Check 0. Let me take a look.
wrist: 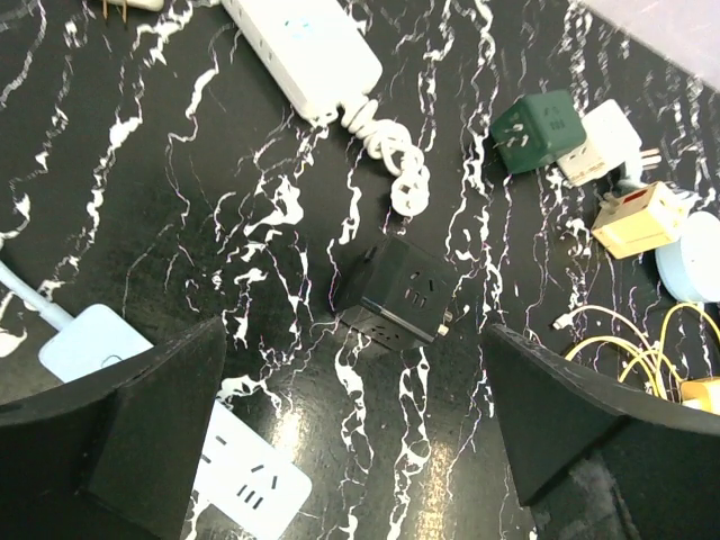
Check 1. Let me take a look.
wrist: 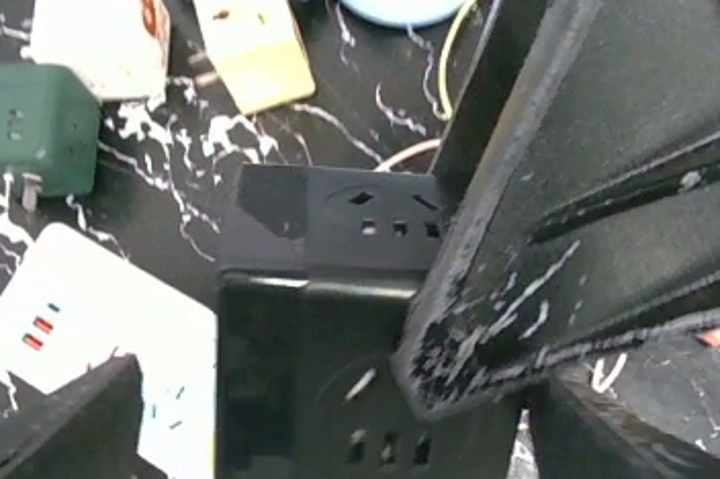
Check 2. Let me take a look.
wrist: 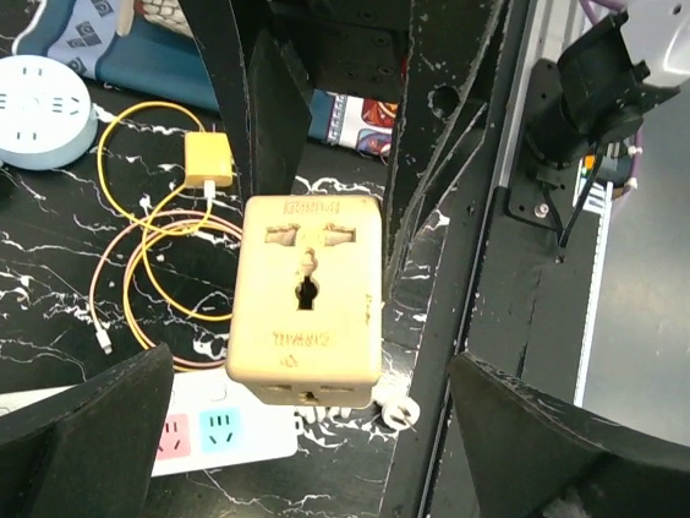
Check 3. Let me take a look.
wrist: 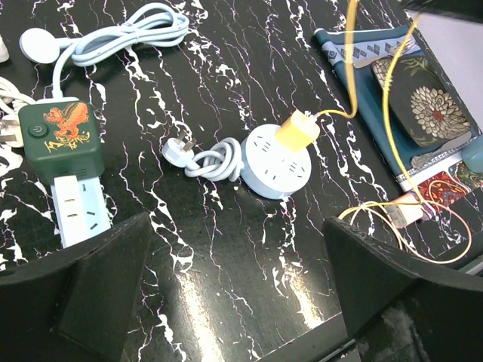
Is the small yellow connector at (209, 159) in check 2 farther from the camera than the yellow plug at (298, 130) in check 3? yes
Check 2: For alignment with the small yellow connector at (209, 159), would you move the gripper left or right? left
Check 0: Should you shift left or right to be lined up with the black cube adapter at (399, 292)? right
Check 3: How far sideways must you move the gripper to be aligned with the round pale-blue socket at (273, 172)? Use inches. right by 1.6
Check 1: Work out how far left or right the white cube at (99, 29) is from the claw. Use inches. left by 5.2
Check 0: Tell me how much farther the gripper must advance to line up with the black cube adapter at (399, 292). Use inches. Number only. 3.8
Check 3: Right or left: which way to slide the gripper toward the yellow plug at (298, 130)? right
